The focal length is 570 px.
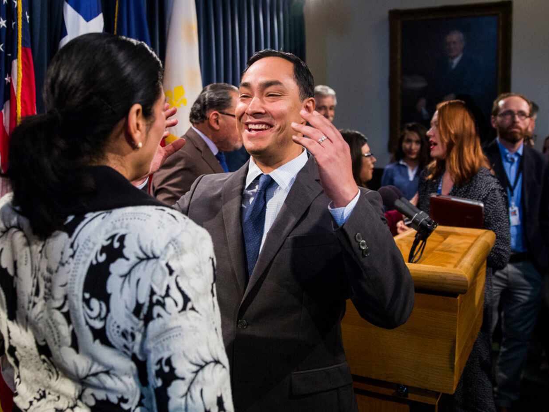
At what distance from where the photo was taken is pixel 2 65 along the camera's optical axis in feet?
9.96

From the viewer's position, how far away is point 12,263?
1.03 m

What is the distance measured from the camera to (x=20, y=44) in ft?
9.92

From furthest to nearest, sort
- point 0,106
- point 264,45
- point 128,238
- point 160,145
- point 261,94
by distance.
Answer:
point 264,45, point 0,106, point 160,145, point 261,94, point 128,238

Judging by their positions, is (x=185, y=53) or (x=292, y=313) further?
(x=185, y=53)

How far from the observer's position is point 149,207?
3.18 feet

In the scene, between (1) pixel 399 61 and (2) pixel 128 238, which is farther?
(1) pixel 399 61

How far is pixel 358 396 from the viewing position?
75.6 inches

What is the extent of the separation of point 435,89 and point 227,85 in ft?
12.4

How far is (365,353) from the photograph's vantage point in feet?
6.16

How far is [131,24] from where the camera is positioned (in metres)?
4.05

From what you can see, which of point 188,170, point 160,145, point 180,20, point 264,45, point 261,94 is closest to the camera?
point 261,94

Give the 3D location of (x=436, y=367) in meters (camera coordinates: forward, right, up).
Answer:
(1.76, 0.50, -0.50)

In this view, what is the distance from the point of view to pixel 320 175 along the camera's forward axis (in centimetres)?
142

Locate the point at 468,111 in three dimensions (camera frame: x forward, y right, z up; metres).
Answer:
(3.35, 1.15, 0.56)

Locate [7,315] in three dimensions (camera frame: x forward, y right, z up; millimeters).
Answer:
(1049, -490, -201)

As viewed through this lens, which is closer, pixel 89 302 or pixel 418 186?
pixel 89 302

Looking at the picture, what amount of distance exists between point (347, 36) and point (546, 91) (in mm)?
2493

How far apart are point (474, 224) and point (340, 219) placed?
1372mm

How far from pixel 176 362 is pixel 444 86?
6.69 meters

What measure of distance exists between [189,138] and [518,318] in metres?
2.48

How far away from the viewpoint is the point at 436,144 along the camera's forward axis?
11.0ft

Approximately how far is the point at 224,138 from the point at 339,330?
2607 millimetres
